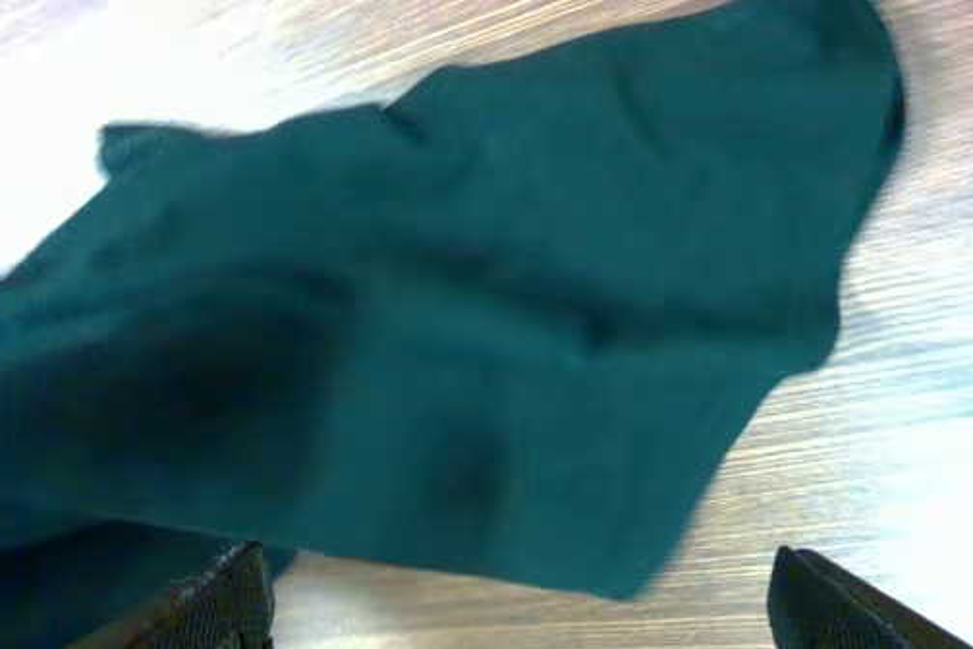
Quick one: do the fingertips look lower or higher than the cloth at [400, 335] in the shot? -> lower
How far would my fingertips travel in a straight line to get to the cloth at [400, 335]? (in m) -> 0.191 m
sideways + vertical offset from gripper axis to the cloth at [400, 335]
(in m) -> left: 0.059 m / down: 0.038 m
